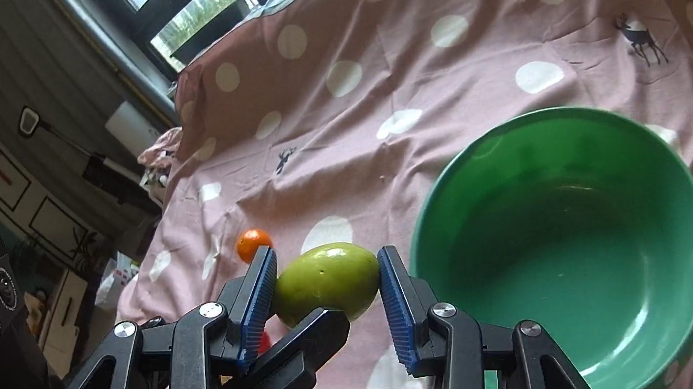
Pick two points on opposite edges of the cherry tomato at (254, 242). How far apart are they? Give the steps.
Physical span ~ 4.5 cm
Edges: (238, 254), (267, 233)
Span in pixels = sqrt((267 - 238)**2 + (254 - 233)**2) = 36 px
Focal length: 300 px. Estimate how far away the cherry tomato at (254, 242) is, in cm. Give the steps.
Depth = focal length * physical span / span in pixels = 300 * 4.5 / 36 = 37.5 cm
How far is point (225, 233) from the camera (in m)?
0.404
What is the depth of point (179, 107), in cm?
72.1
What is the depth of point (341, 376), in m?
0.217
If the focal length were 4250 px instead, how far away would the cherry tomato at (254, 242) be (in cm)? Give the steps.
Depth = focal length * physical span / span in pixels = 4250 * 4.5 / 36 = 531.2 cm
